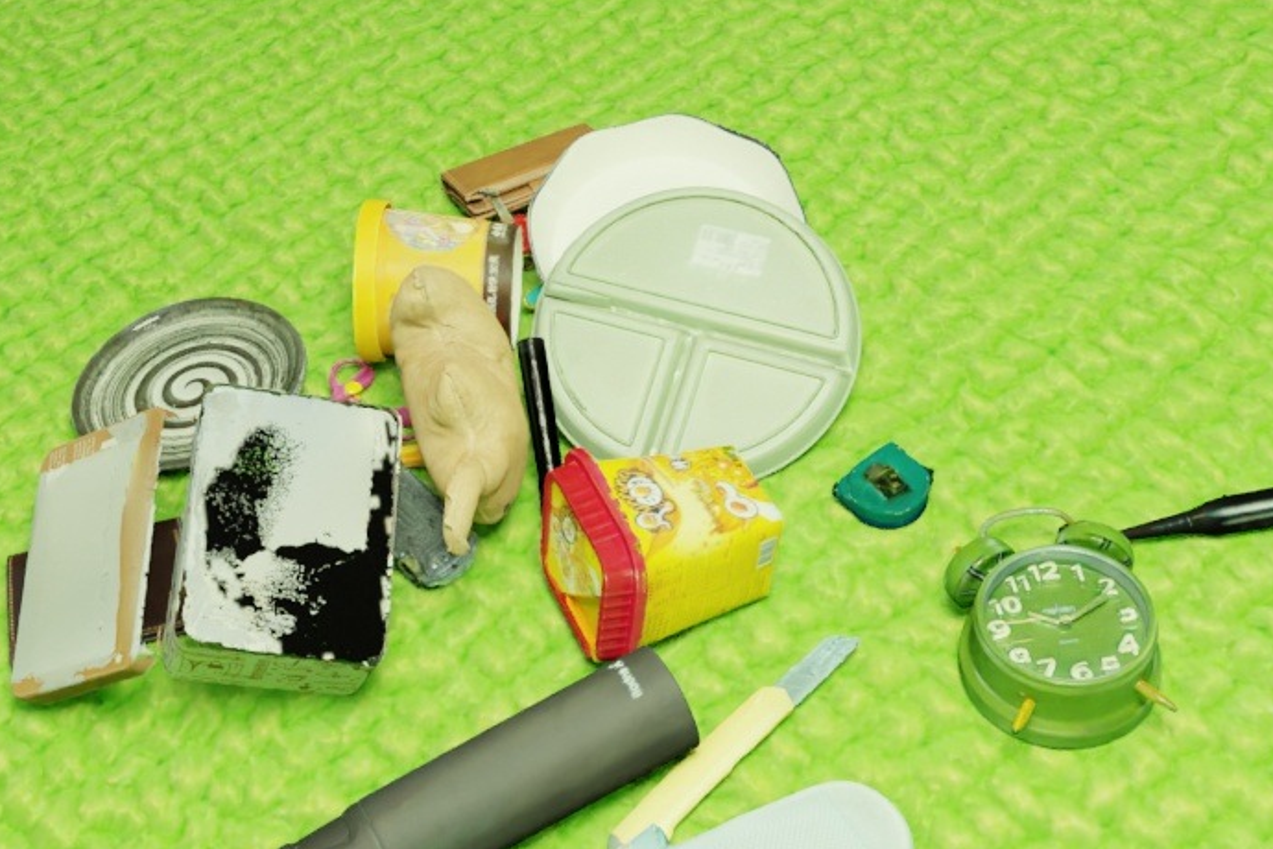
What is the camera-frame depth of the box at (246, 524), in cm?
106.6
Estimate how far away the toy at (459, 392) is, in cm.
110.9
